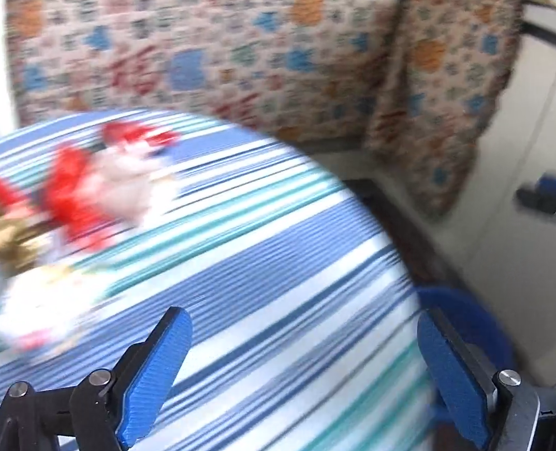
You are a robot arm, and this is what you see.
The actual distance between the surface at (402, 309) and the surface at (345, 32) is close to 0.705 metres.
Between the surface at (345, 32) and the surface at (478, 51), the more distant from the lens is the surface at (345, 32).
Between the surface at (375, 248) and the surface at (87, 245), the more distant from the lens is the surface at (375, 248).
